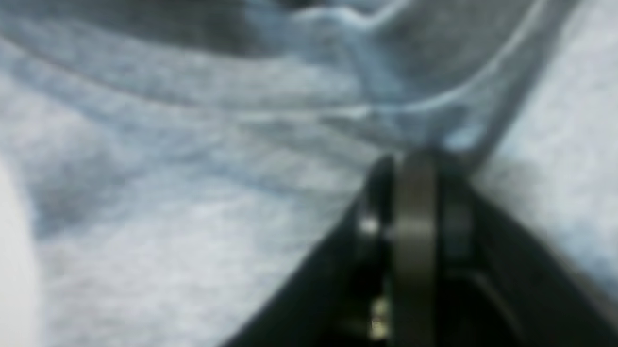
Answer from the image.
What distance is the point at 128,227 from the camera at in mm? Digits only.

131

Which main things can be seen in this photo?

Grey fabric and a dark gripper

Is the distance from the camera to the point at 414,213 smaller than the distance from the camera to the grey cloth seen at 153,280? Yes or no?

Yes.

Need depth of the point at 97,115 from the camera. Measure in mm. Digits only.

127

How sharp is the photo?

The photo is quite blurry, with little fine detail visible.

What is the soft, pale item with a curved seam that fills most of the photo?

Grey fabric, likely a garment

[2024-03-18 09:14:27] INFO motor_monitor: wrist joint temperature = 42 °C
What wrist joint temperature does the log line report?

42 °C

